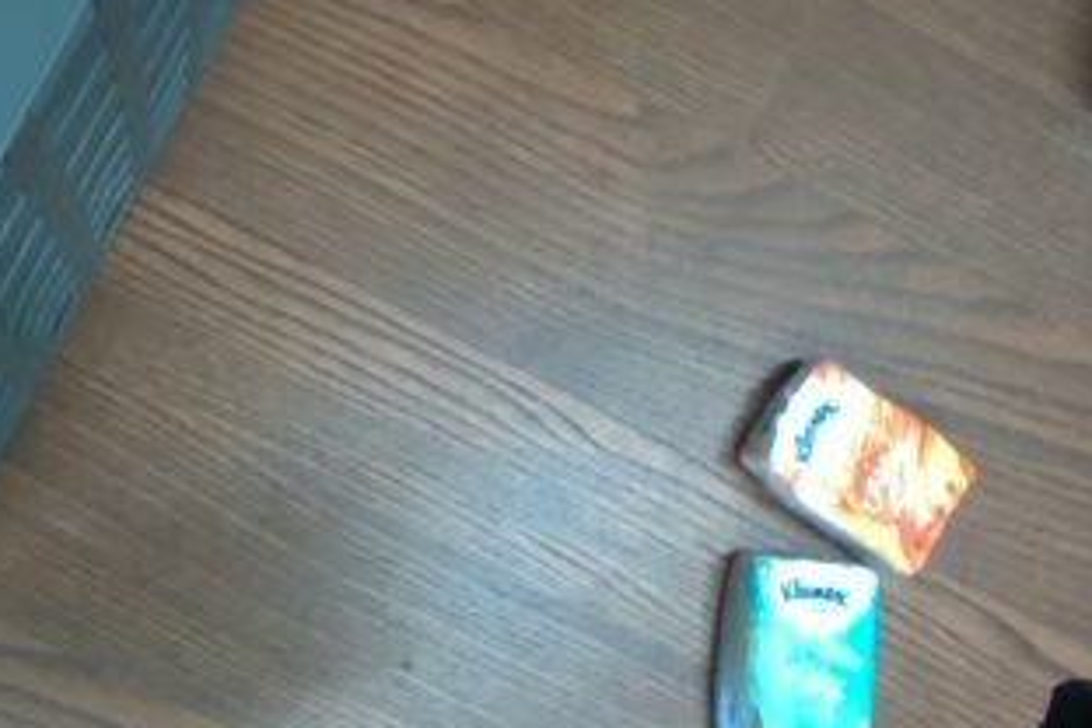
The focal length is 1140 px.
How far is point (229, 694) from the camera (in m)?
0.40
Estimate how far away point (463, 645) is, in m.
0.42
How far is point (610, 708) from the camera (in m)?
0.42
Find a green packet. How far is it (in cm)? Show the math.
Pixel: (799, 624)
Opposite edges: (720, 660), (873, 672)
Apparent size = sqrt((873 - 720)**2 + (672 - 660)**2) = 153 px
Actual size ~ 5.4 cm
Distance = focal length * actual size / apparent size = 1140 * 5.4 / 153 = 40.2 cm
